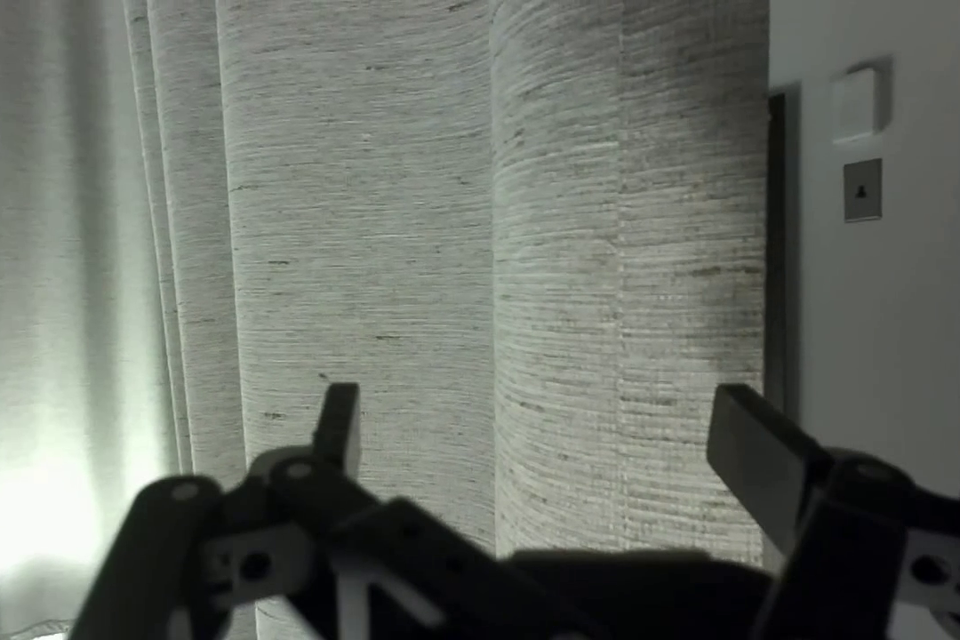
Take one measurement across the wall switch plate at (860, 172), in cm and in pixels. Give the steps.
True span ≈ 9.7 cm
Opposite edges: (862, 161), (864, 219)
Apparent span = sqrt((864 - 862)^2 + (219 - 161)^2) = 58 px
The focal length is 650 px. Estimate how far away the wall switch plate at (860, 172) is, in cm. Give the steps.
Depth = focal length * true span / apparent span = 650 * 9.7 / 58 = 108.7 cm
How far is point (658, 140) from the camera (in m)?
0.173
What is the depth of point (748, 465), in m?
0.141
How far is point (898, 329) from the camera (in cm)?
106.6
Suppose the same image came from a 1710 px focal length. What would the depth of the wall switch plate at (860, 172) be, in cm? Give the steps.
Depth = focal length * true span / apparent span = 1710 * 9.7 / 58 = 286.0 cm
